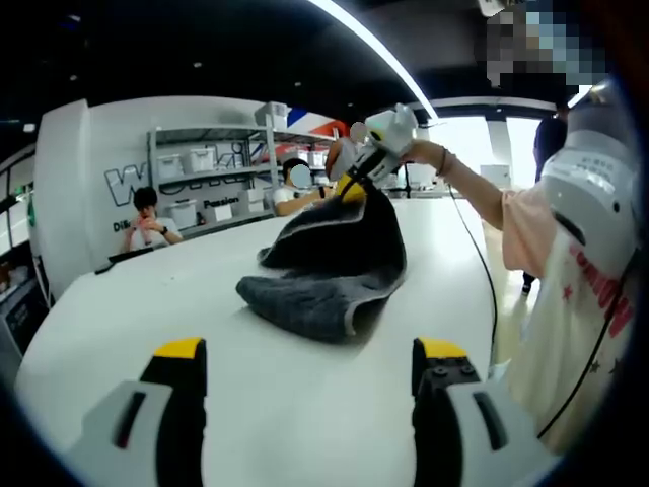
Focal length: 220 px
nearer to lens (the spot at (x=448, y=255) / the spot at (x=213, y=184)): The spot at (x=448, y=255)
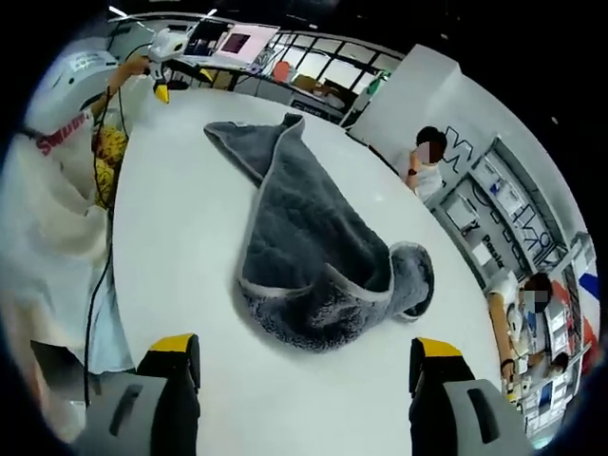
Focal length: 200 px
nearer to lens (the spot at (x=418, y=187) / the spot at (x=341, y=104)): The spot at (x=418, y=187)
